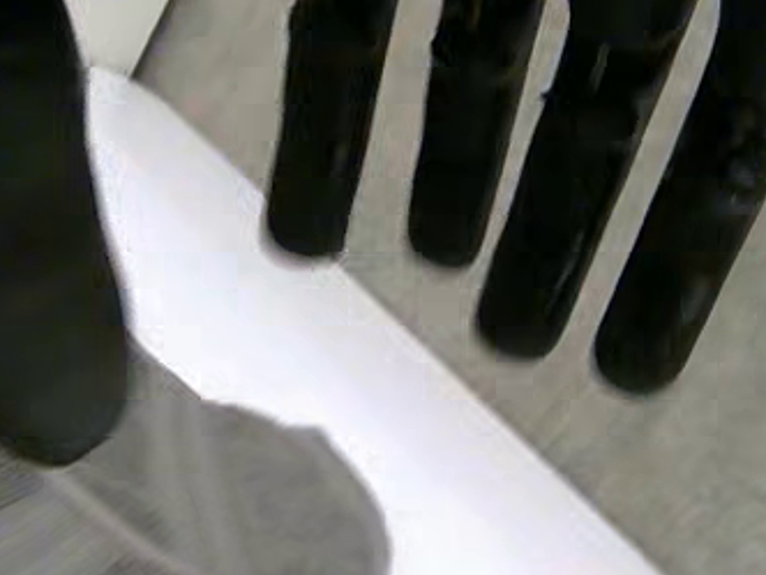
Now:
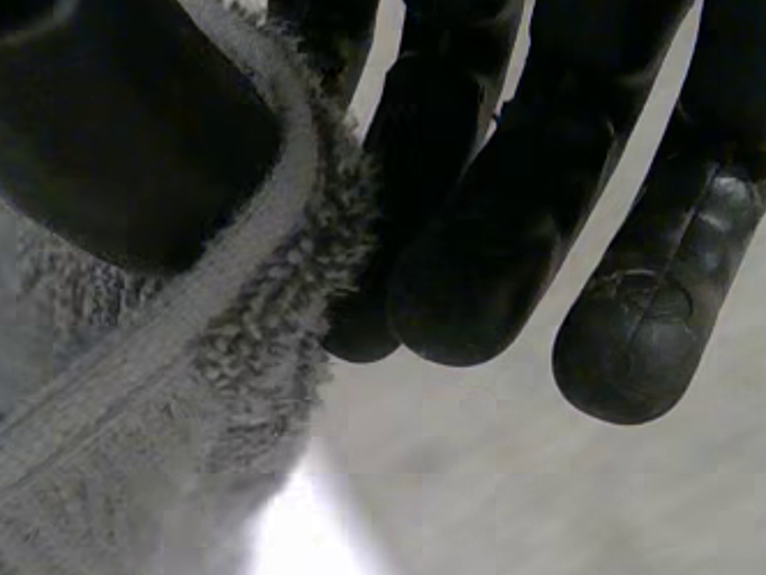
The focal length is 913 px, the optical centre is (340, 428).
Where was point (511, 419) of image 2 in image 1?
out of view
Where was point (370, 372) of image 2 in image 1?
[764, 486]
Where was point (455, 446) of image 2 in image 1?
out of view
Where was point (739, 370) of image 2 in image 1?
out of view
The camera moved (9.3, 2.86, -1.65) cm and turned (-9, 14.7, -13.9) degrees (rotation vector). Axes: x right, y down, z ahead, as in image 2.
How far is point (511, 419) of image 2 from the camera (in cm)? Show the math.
In image 1: out of view, so can't triangulate
Depth by eye ≈ 63.2 cm
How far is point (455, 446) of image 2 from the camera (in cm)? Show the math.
In image 1: out of view, so can't triangulate
Depth by eye ≈ 64.8 cm
